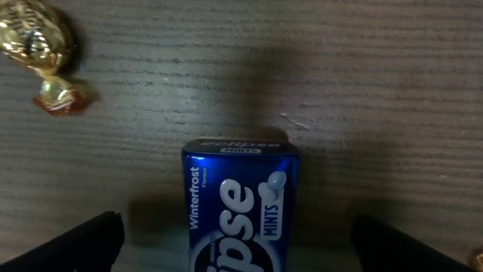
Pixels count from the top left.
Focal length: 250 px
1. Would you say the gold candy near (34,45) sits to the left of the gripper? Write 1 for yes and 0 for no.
1
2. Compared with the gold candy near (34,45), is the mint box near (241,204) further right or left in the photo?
right
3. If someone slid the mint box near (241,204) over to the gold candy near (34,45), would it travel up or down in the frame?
up
